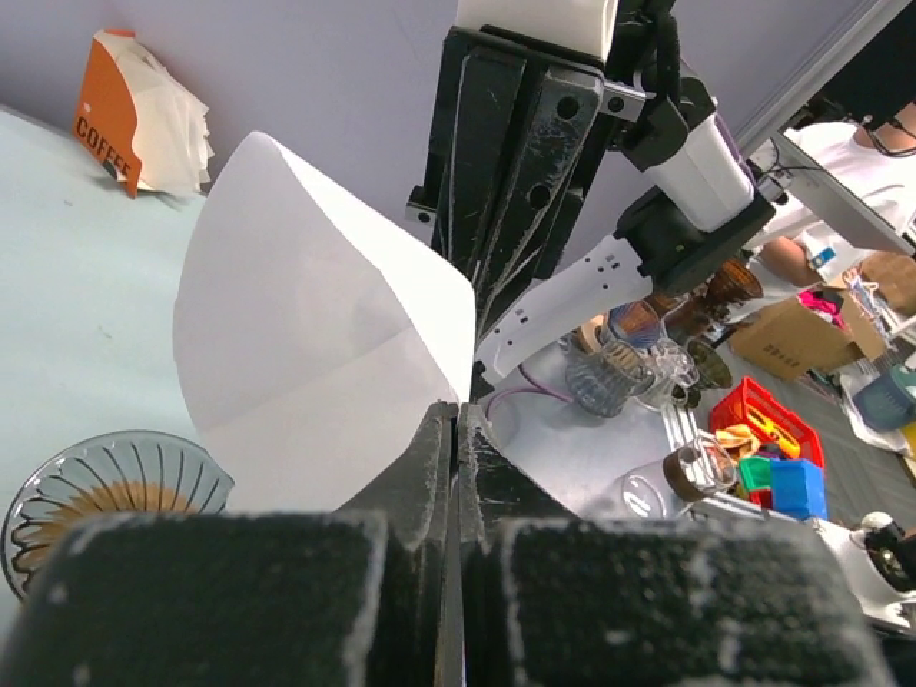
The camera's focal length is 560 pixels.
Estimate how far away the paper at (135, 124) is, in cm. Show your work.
Real span: about 13.7 cm
Opposite edges: (99, 161), (178, 82)
Span in pixels = sqrt((178 - 99)^2 + (161 - 82)^2) = 112 px
Depth = focal length * real span / span in pixels = 560 * 13.7 / 112 = 68.5 cm
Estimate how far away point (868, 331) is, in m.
3.394
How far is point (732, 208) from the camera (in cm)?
45.7
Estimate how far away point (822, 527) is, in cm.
92.9
